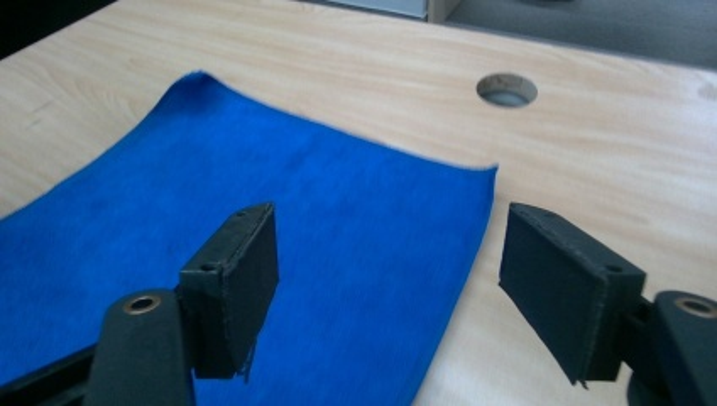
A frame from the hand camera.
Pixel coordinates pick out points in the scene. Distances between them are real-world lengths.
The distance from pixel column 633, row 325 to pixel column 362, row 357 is 5.6 inches.
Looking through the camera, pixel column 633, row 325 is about 2.5 inches away.
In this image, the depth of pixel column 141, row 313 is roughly 2.4 inches.
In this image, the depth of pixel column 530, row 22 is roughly 57.9 inches.
